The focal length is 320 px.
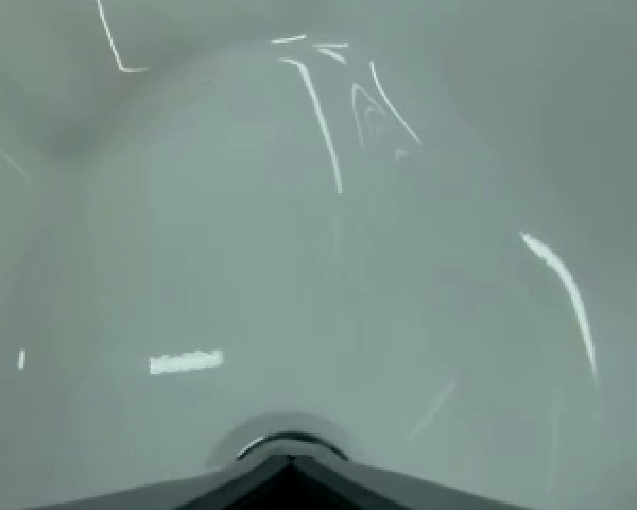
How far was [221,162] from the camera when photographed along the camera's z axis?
1.421 ft

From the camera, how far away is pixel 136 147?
426mm

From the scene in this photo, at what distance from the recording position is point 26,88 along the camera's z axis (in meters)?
0.38

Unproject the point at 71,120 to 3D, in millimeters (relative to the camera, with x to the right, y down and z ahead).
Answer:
(-385, -223, 413)

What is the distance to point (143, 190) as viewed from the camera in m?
0.41

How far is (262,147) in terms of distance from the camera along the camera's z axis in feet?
1.46

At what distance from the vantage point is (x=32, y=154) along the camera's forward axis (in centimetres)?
39.4

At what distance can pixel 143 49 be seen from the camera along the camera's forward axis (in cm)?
44.3

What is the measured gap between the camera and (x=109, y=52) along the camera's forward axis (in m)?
0.43

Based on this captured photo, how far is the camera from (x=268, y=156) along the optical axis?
1.449 feet
